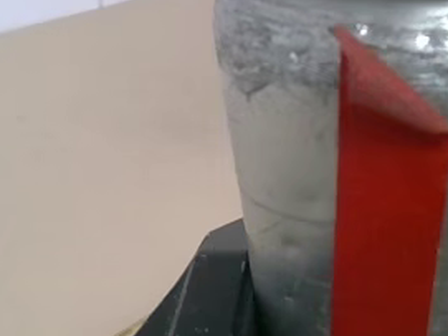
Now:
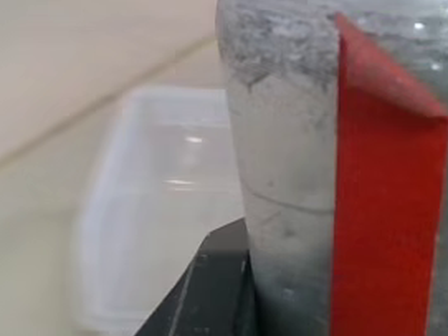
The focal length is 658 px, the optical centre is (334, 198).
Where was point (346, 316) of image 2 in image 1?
on the gripper
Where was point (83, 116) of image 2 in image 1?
hidden
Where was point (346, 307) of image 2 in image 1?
on the gripper
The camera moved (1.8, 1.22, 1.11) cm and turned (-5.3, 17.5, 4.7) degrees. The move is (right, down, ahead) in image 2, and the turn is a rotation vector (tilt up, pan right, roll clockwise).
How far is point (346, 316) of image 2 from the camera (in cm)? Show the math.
Same point in image 1: it moves with the camera, so can't triangulate
Depth by eye ≈ 6.3 cm
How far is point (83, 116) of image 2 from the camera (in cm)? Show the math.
Same point in image 1: hidden, so can't triangulate
Depth by eye ≈ 34.6 cm
